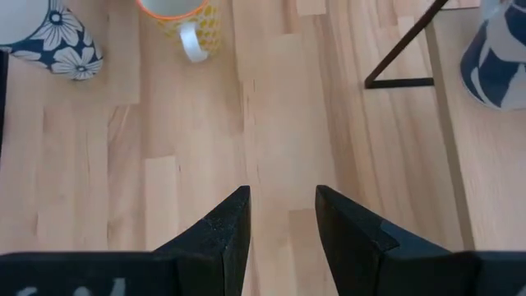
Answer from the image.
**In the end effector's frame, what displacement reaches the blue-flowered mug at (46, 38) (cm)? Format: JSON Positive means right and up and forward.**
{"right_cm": -24.1, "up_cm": 6.8, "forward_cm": 21.3}

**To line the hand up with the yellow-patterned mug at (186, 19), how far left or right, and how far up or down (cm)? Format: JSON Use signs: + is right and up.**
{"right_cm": -8.6, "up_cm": 8.6}

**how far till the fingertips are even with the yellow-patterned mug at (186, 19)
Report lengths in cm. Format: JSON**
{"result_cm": 20.8}

